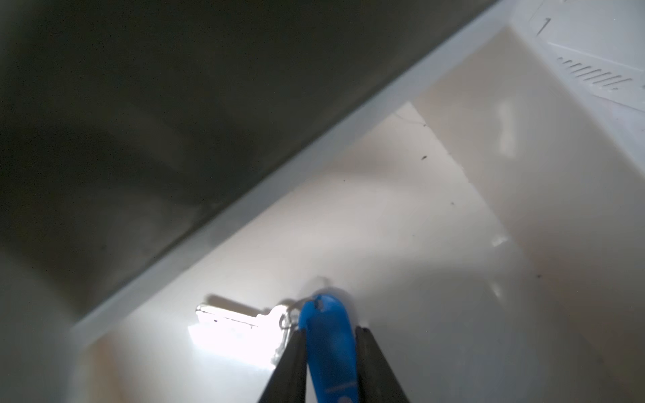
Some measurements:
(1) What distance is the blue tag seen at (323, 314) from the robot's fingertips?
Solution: About 0.012 m.
